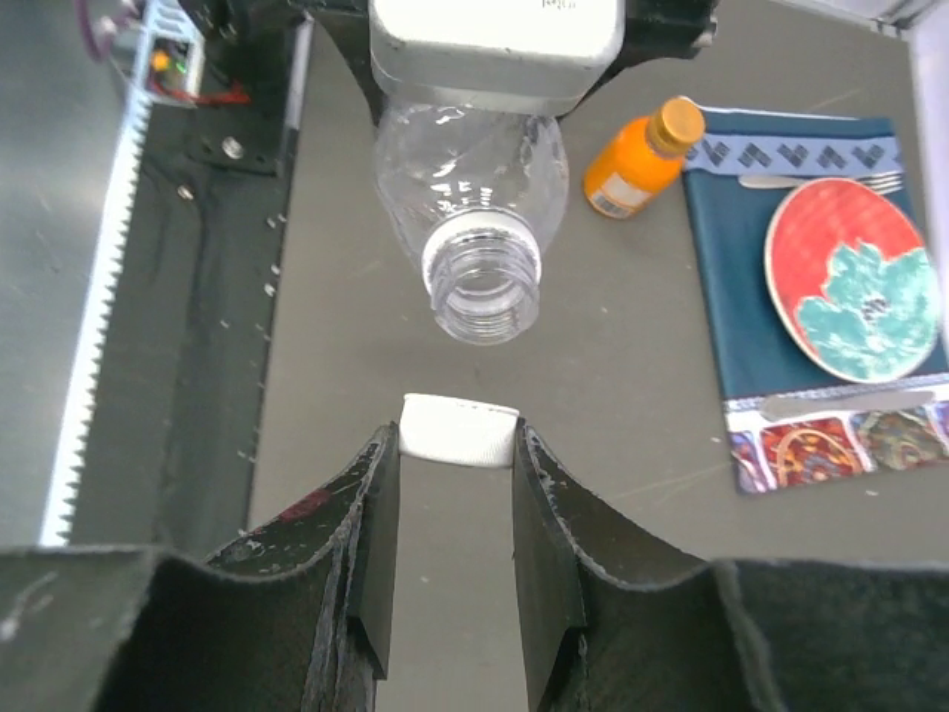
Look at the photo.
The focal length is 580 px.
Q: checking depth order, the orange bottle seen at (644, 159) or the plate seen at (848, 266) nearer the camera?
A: The orange bottle is closer to the camera.
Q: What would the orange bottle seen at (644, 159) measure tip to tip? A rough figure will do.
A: Probably 12 centimeters.
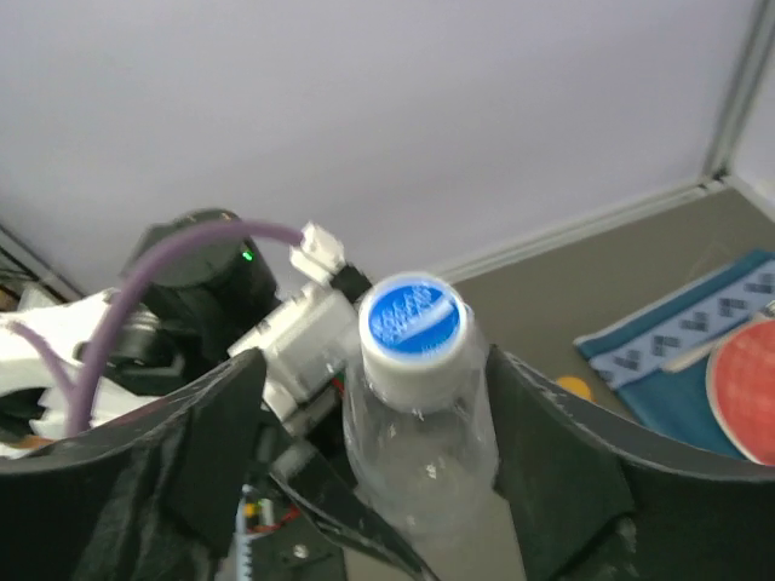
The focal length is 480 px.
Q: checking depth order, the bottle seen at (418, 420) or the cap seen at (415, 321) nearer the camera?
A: The cap is closer to the camera.
